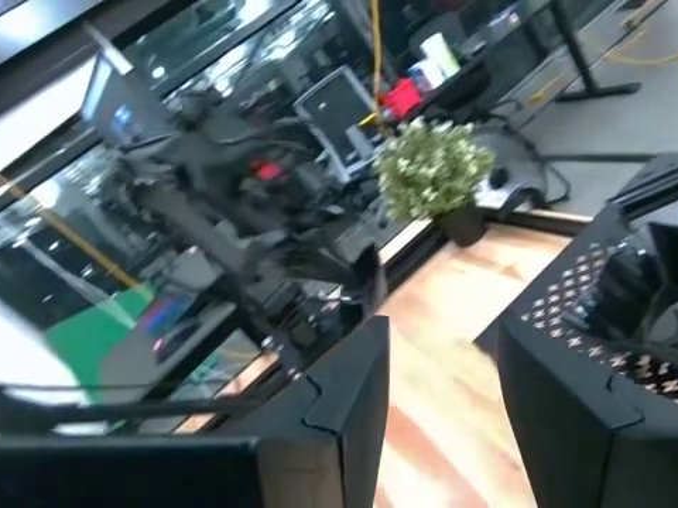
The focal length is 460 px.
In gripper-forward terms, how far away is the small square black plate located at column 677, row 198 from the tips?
208 millimetres
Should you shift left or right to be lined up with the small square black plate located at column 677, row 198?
Right
